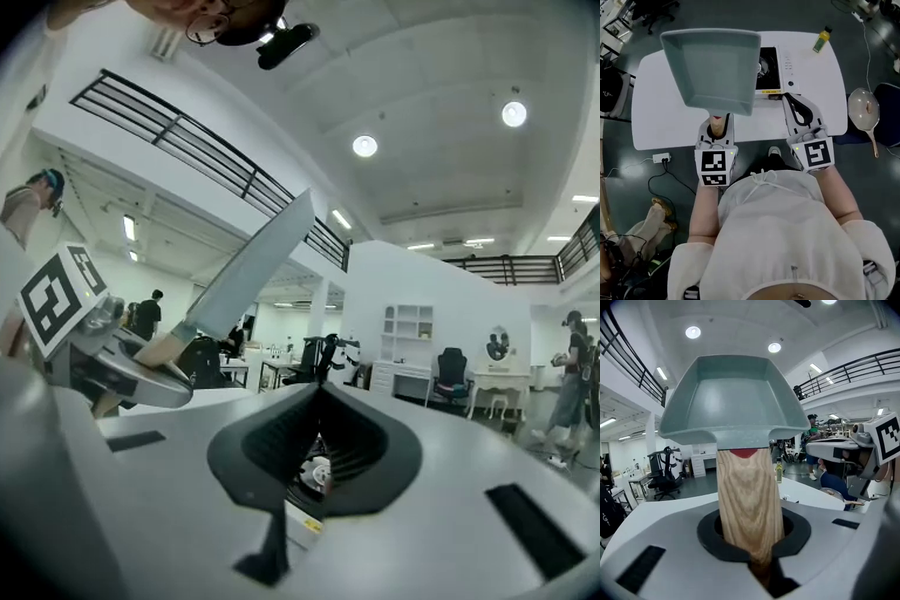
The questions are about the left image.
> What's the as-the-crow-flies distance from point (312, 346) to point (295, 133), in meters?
4.876m
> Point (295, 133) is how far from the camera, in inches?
132.9in
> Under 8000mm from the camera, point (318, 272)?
yes
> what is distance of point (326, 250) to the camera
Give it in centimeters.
429.6cm
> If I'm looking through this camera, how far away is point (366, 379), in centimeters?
303.6cm
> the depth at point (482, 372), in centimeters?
187.1cm
